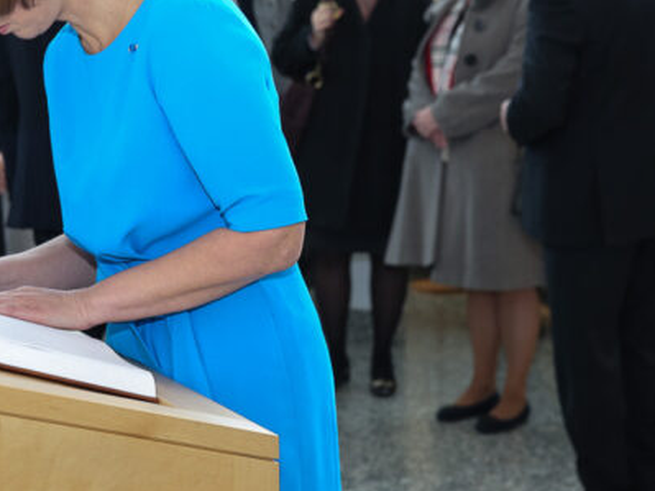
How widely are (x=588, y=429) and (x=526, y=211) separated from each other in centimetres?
51

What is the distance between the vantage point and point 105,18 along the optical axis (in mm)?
1200

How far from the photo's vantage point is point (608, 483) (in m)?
2.70

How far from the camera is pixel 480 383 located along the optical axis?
11.8 ft

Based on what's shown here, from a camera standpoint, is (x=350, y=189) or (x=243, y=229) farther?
(x=350, y=189)

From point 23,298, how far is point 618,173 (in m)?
1.66

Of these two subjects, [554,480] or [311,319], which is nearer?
[311,319]

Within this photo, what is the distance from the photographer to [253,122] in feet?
3.71

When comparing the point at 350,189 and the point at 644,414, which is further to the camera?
the point at 350,189

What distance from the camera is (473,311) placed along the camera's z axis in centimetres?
356

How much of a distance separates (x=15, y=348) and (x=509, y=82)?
257cm

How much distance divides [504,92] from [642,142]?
82cm

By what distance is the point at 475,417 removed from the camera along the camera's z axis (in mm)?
3587

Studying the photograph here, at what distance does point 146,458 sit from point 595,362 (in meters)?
1.87

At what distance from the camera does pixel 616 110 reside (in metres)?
2.51

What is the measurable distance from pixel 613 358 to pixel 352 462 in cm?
88

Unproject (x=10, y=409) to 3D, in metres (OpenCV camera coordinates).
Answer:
(-0.23, 0.12, 0.83)

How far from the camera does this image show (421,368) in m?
4.08

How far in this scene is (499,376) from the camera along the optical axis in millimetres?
3986

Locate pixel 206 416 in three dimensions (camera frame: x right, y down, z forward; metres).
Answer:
(-0.10, 0.14, 0.95)

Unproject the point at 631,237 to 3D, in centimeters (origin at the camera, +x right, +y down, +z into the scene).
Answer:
(64, -2, 252)

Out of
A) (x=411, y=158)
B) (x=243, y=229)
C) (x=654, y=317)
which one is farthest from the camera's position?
(x=411, y=158)

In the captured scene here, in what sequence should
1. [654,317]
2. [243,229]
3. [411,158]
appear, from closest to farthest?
[243,229] → [654,317] → [411,158]
